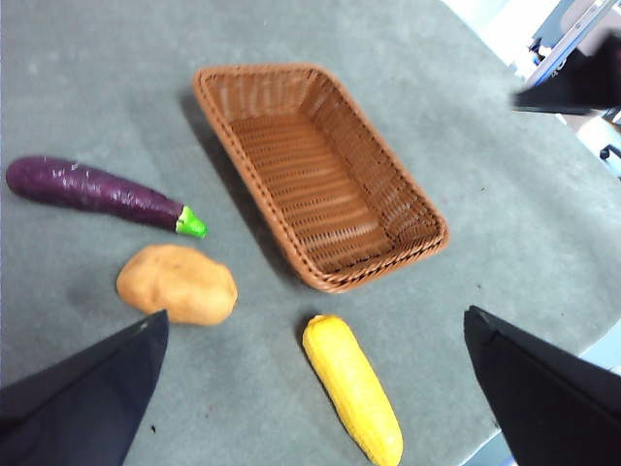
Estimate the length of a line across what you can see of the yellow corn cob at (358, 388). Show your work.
True span ≈ 4.2 cm
Endpoints: (334, 402), (377, 379)
Span in the image = √((377 − 334)² + (402 − 379)²) = 49 px
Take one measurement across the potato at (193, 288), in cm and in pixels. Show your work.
True span ≈ 9.2 cm
Endpoints: (124, 266), (235, 302)
Span in the image = √((235 − 124)² + (302 − 266)²) = 117 px
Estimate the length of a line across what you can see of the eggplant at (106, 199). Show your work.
True span ≈ 3.5 cm
Endpoints: (104, 213), (112, 175)
Span in the image = √((112 − 104)² + (213 − 175)²) = 39 px
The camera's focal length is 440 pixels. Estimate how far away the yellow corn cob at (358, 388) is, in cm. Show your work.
Distance from the camera = focal length × true span / span in the image = 440 × 4.2 / 49 = 37.7 cm
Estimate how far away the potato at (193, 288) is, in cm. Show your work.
Distance from the camera = focal length × true span / span in the image = 440 × 9.2 / 117 = 34.6 cm
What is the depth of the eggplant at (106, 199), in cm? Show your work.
Distance from the camera = focal length × true span / span in the image = 440 × 3.5 / 39 = 39.5 cm
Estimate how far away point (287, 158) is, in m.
0.548
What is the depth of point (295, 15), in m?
0.770
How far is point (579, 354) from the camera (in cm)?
54.0
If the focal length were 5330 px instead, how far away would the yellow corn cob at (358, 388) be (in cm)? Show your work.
Distance from the camera = focal length × true span / span in the image = 5330 × 4.2 / 49 = 456.9 cm
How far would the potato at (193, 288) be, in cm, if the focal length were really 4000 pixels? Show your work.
Distance from the camera = focal length × true span / span in the image = 4000 × 9.2 / 117 = 314.5 cm
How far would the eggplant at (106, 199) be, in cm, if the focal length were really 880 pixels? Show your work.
Distance from the camera = focal length × true span / span in the image = 880 × 3.5 / 39 = 79.0 cm
